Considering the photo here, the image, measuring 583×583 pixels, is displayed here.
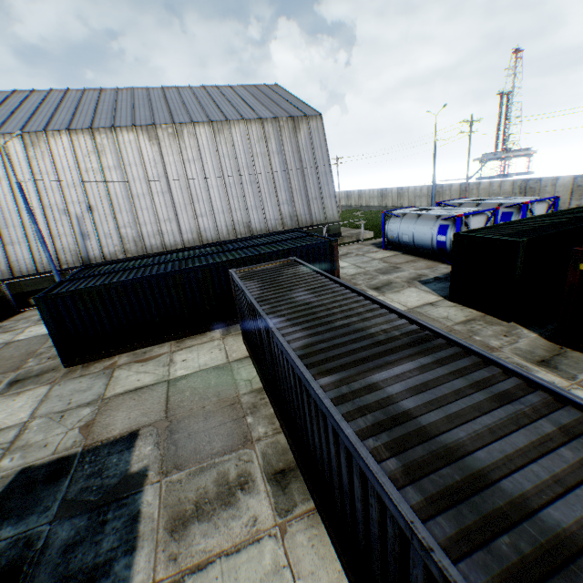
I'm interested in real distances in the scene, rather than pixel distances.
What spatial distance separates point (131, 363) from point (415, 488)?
1131cm

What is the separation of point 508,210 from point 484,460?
21061 millimetres

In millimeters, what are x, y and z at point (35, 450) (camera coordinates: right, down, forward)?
(-6629, 4124, 7562)

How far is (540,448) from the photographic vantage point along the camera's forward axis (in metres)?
2.84

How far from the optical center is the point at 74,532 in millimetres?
5484

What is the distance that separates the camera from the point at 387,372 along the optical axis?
420 centimetres

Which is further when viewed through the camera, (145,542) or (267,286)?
(267,286)

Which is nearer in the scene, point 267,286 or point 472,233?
point 267,286

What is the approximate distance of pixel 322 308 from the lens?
6.63 m

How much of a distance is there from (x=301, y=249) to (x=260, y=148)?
1609cm

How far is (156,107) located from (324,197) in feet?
55.6

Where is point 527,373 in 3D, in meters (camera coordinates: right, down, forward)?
(2.97, 1.03, 3.67)

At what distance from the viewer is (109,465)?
681 cm

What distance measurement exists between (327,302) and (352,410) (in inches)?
139

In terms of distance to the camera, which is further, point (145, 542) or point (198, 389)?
point (198, 389)

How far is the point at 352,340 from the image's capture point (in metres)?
5.18

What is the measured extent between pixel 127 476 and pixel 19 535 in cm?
188

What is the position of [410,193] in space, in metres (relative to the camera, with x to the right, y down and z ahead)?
(17.05, -14.05, 41.81)

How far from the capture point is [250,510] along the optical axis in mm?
5461

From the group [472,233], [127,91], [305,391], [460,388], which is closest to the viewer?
[460,388]

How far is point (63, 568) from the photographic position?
194 inches

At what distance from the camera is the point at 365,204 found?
52562mm

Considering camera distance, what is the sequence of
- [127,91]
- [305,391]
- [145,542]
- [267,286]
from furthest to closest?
[127,91], [267,286], [145,542], [305,391]
